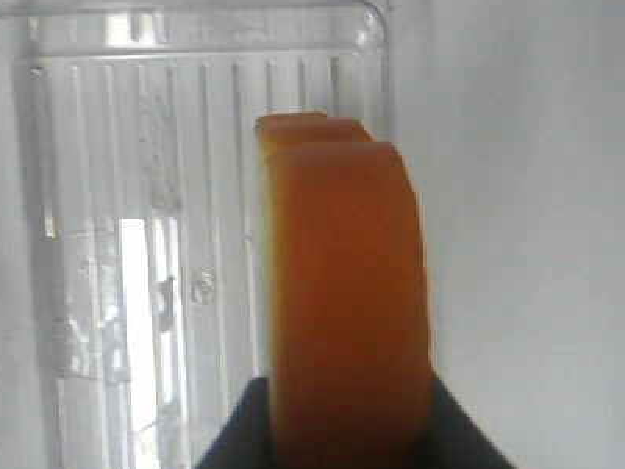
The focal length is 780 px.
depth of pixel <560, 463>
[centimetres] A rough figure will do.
about 27 centimetres
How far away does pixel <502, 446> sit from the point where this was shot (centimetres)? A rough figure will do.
about 27 centimetres
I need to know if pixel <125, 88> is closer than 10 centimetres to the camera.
no
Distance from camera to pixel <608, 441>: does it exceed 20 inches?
no
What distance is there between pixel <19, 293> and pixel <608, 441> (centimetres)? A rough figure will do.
about 21 centimetres
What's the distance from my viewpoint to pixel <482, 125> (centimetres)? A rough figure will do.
about 26 centimetres
